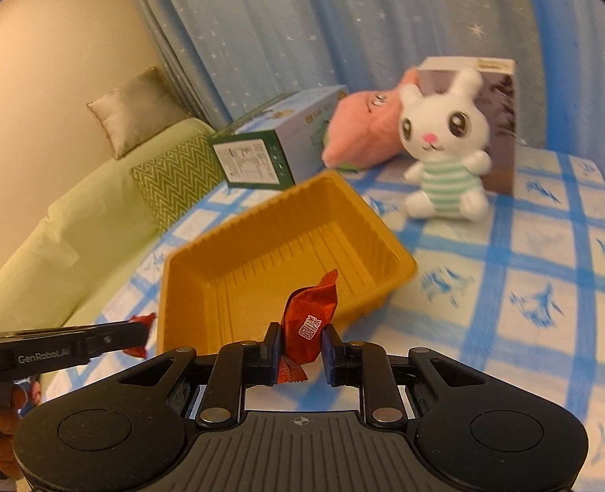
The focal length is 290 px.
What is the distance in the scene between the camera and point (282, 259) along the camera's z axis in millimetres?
403

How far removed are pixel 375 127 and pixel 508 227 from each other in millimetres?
256

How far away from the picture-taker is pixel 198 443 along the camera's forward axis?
1.76 inches

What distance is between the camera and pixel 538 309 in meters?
0.22

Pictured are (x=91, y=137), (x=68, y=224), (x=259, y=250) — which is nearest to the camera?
(x=259, y=250)

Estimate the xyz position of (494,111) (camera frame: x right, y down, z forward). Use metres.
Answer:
(0.243, -0.174, 0.285)

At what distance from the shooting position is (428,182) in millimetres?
339

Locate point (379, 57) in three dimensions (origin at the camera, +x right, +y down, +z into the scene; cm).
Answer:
(18.2, -44.8, 57.3)

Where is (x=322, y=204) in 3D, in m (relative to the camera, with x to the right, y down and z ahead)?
(0.027, -0.058, 0.403)

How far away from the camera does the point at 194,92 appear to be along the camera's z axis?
1287 mm

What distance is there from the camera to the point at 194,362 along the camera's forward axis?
85 millimetres

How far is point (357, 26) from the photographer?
541mm

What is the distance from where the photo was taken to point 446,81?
305mm

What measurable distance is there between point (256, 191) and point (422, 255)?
373mm

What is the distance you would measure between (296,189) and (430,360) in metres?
0.34

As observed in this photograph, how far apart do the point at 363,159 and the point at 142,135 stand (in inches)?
48.42

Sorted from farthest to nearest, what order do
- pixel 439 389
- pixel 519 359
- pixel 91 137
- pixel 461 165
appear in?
pixel 91 137
pixel 461 165
pixel 519 359
pixel 439 389

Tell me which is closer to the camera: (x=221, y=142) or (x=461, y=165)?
(x=461, y=165)

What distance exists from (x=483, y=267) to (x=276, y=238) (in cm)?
27.4

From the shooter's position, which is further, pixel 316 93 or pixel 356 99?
pixel 316 93

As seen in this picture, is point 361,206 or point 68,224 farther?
point 68,224

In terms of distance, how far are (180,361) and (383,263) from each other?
0.24 m

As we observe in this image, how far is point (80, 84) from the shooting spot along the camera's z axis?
1077 mm
